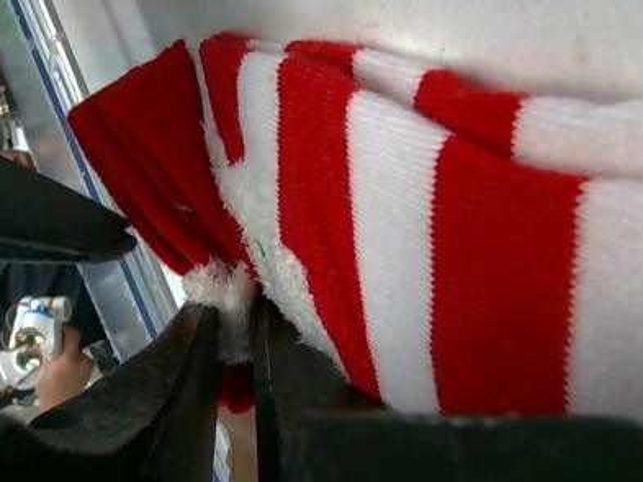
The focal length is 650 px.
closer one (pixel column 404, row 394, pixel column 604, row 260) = pixel column 604, row 260
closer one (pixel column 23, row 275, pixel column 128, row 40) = pixel column 128, row 40
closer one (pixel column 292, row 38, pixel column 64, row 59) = pixel column 292, row 38
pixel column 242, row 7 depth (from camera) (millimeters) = 110
